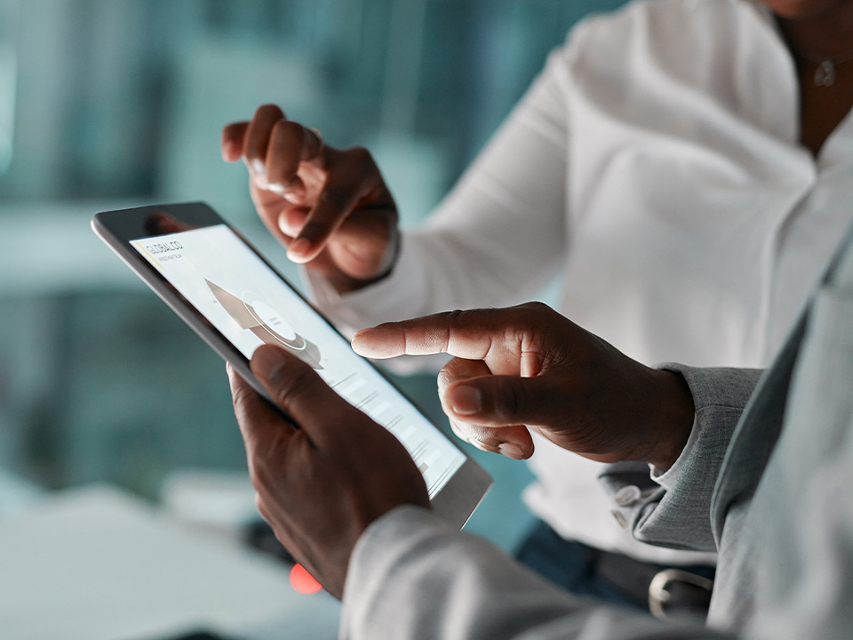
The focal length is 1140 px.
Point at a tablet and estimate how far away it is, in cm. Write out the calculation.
Pixel: (280, 320)
Endpoints: (120, 210), (482, 494)
Size in the image = sqrt((482 - 120)^2 + (494 - 210)^2) = 460 px
Real size ≈ 25.1 cm
Depth = focal length * real size / size in the image = 1140 * 25.1 / 460 = 62.2 cm
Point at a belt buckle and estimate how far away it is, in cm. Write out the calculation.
Pixel: (665, 595)
Endpoints: (649, 601), (709, 578)
Size in the image = sqrt((709 - 649)^2 + (601 - 578)^2) = 64 px
Real size ≈ 4.6 cm
Depth = focal length * real size / size in the image = 1140 * 4.6 / 64 = 81.9 cm
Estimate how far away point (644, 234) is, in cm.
85.0
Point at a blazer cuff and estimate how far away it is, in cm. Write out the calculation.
Pixel: (691, 471)
Endpoints: (645, 540), (734, 370)
Size in the image = sqrt((734 - 645)^2 + (540 - 370)^2) = 192 px
Real size ≈ 9.9 cm
Depth = focal length * real size / size in the image = 1140 * 9.9 / 192 = 58.8 cm
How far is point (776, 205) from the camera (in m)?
0.777
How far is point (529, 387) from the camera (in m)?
0.527
